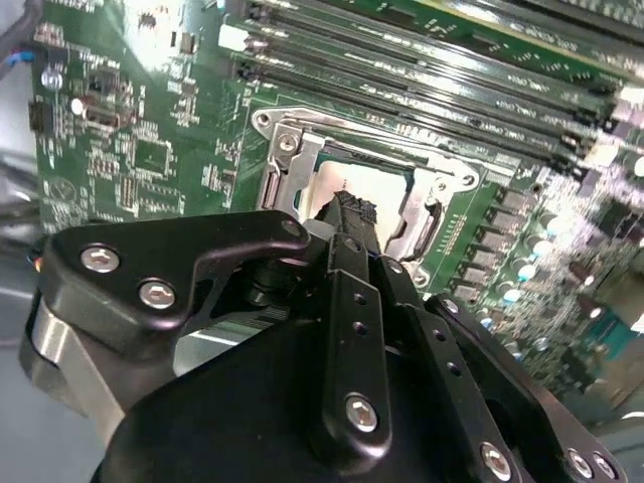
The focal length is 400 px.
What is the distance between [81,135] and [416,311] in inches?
6.37

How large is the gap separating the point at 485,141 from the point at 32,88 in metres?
0.191

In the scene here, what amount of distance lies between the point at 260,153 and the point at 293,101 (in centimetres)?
2.7

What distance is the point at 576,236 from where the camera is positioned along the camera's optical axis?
0.627 ft

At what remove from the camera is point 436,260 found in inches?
7.85

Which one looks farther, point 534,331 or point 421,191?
point 534,331

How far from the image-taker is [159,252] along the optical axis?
7.8 centimetres

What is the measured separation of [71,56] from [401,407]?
0.581 ft

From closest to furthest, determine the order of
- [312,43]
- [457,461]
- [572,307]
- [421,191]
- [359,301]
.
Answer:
[457,461] → [359,301] → [312,43] → [421,191] → [572,307]

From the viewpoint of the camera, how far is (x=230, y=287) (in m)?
0.108

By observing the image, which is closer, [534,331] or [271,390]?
[271,390]

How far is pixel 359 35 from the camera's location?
0.150m

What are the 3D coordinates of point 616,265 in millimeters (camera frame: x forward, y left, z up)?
(197, -148, -13)

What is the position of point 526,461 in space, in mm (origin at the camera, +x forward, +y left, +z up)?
(85, -45, -48)

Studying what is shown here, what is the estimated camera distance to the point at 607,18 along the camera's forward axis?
140 mm

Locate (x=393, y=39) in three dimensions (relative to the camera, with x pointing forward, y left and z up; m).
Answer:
(0.151, -0.028, 0.076)

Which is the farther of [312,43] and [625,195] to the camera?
[625,195]

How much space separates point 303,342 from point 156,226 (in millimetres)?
39

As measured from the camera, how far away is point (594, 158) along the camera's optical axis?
15.5cm

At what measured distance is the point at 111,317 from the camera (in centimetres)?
6.4

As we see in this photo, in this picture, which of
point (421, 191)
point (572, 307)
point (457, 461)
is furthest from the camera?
point (572, 307)

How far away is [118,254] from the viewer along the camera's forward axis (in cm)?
7.2

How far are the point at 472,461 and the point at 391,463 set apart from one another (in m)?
0.013
